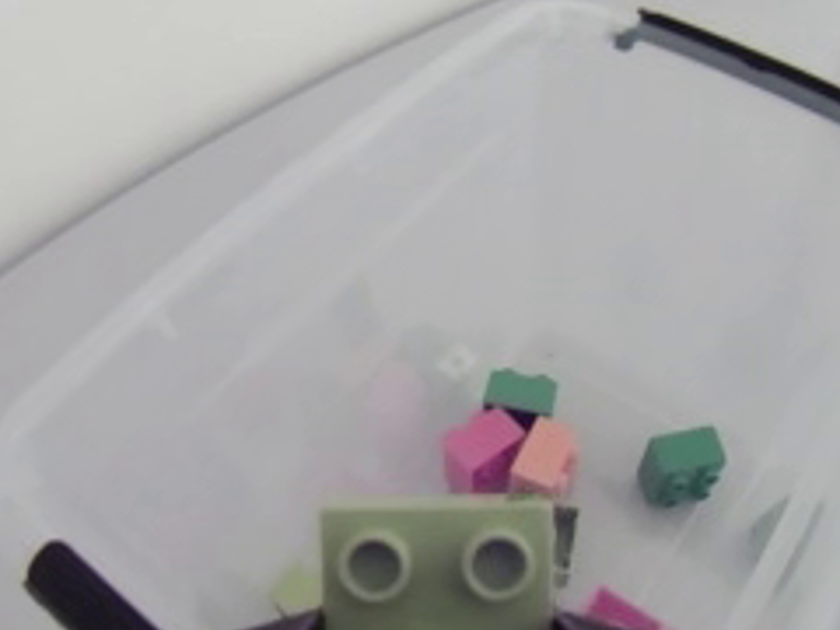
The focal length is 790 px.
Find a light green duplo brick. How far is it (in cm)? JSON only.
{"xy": [439, 610], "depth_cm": 10.7}
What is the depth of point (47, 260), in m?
0.464
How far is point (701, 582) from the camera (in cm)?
33.7
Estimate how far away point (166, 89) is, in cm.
48.1
